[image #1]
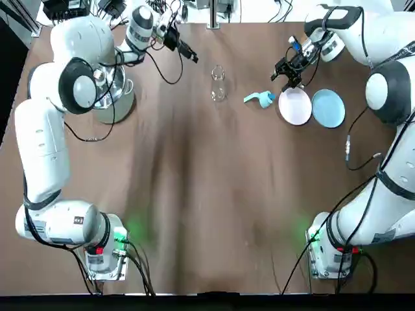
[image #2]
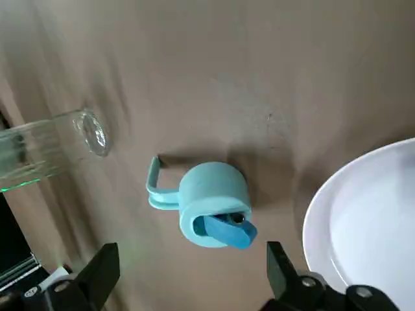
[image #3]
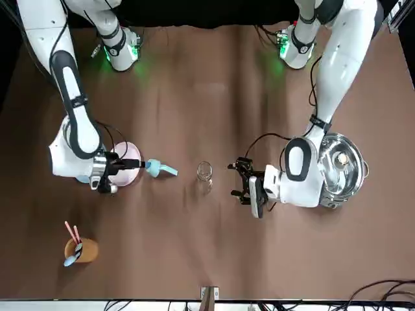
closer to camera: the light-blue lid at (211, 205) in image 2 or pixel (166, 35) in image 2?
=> the light-blue lid at (211, 205) in image 2
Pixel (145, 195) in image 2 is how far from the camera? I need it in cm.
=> 36.4 centimeters
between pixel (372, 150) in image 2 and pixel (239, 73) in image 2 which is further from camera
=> pixel (239, 73) in image 2
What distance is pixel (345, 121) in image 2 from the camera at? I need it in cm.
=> 16.6 centimeters
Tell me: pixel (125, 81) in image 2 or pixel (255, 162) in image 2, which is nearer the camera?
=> pixel (255, 162) in image 2
